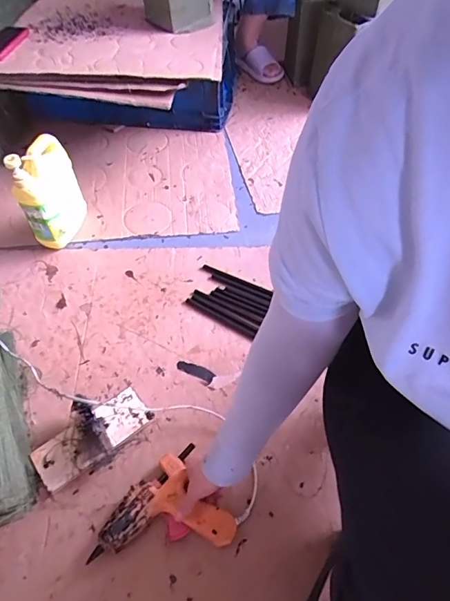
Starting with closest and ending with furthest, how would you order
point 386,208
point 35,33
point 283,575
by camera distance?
1. point 386,208
2. point 283,575
3. point 35,33

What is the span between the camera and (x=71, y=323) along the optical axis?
867mm

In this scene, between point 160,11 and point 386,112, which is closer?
point 386,112

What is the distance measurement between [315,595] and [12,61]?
1.238 meters

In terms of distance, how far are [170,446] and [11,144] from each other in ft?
3.044

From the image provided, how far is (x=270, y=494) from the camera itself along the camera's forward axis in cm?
67.8

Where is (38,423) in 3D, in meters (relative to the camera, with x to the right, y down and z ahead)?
(-0.333, 0.219, 0.748)

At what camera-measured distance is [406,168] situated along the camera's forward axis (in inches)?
8.73

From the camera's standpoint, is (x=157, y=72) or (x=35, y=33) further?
(x=35, y=33)

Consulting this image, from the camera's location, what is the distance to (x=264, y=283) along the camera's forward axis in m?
0.919

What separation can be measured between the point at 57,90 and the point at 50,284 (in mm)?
475

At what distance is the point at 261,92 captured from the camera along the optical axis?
1.377 meters

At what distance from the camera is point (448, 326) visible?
0.910ft

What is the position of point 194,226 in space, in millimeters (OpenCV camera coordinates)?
(-74, -182, 1028)

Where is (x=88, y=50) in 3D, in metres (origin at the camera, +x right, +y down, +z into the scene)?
(-0.341, -0.624, 1.047)

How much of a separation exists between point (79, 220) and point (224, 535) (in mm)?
740

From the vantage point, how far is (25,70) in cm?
99.4

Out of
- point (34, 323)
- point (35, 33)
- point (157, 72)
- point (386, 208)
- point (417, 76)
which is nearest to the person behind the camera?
point (417, 76)

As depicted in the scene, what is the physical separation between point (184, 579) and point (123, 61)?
1.102 metres

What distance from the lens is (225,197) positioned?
108.9 cm

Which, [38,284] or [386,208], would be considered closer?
[386,208]

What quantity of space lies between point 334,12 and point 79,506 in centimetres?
136.3

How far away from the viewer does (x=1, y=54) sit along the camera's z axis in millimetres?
1005
